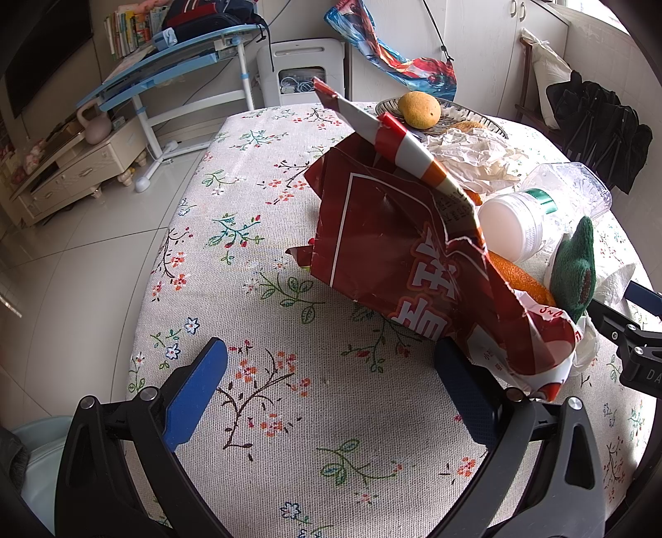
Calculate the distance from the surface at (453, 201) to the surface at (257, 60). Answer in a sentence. Taking depth into account, the surface at (453, 201) and the surface at (257, 60) are 112.9 cm apart.
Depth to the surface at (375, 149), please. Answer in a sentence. Judging by eye, the surface at (375, 149) is 6.8 cm from the camera.
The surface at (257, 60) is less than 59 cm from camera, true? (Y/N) N
